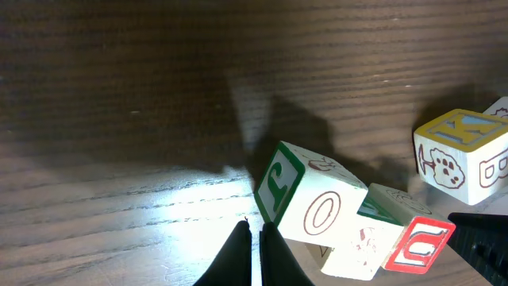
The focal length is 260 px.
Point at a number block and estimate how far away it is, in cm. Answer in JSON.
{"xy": [461, 141], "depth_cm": 11.4}
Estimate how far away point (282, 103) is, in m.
0.110
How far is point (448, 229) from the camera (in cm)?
12.1
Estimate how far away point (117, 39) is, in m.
0.087
